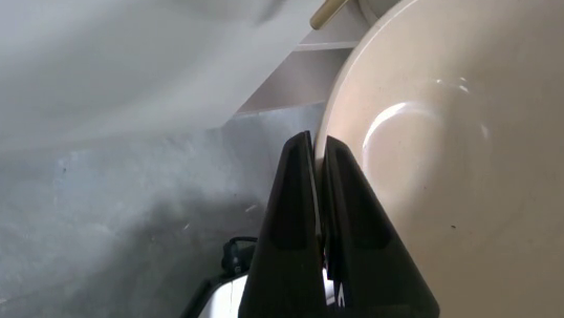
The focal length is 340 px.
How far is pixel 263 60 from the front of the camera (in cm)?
36.0

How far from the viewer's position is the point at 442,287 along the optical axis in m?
0.147

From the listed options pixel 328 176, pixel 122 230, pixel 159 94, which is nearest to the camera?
pixel 328 176

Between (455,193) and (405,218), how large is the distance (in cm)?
2.8

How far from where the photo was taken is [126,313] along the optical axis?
2.134ft

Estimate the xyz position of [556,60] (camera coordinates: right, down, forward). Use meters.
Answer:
(0.114, -0.041, 0.139)

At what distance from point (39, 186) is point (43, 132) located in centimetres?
26.9

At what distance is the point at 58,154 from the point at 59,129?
0.857ft

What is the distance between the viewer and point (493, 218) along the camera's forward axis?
0.519ft

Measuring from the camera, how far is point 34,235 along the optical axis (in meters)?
0.604

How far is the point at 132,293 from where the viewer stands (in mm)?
658

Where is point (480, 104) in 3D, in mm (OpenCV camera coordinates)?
(95, -26, 160)

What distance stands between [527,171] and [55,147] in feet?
1.855

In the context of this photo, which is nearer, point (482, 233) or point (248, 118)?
point (482, 233)

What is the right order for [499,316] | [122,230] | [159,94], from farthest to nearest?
[122,230] > [159,94] > [499,316]

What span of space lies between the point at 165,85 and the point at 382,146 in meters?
0.267

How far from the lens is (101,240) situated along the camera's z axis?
0.647 meters

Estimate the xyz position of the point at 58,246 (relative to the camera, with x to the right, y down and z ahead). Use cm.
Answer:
(-40.3, 15.7, 61.8)

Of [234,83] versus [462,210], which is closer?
[462,210]

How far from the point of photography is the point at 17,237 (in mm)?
593

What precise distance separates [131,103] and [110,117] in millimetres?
51

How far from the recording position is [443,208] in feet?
0.534

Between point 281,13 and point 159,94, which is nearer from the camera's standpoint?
point 281,13
